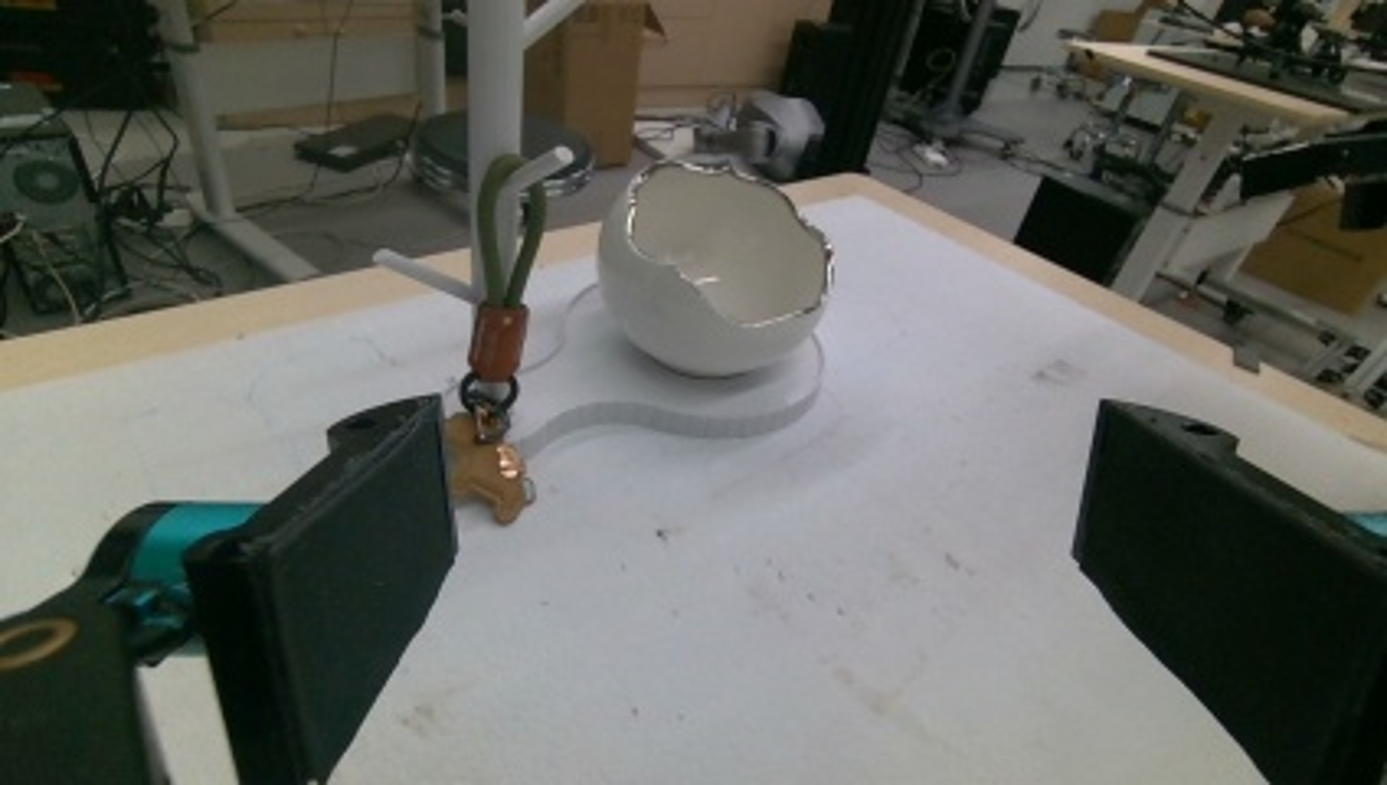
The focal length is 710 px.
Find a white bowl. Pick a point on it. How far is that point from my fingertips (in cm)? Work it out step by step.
Where the fingertips would meet: at (754, 439), depth ~ 11.4 cm
White bowl: at (714, 263), depth ~ 45.0 cm
Forward = object depth - fingertip depth = 45.0 - 11.4 = 33.6 cm
Right of the fingertips ~ 0.3 cm
Down from the fingertips ~ -8.9 cm
Distance = sqrt(forward**2 + right**2 + down**2) = sqrt(33.6**2 + 0.3**2 + (-8.9)**2) = 34.8 cm
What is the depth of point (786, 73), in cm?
328.6
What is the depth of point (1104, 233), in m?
2.001
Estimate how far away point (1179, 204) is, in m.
1.851
